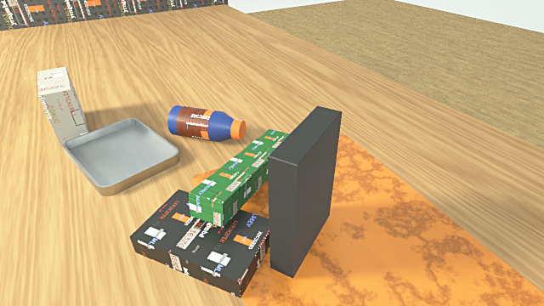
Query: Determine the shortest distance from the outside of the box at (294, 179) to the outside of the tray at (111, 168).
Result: 20 cm
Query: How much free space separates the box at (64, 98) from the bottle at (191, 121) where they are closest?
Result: 13 cm
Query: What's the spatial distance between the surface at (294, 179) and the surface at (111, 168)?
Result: 32 cm
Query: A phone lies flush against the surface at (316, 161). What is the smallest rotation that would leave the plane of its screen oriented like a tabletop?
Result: 90°
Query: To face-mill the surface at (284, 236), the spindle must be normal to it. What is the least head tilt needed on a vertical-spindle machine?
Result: 90°
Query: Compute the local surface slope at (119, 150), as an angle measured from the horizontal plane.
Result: 0°
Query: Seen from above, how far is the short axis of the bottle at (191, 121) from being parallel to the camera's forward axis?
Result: 17°
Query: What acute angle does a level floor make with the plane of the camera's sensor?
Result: 55°
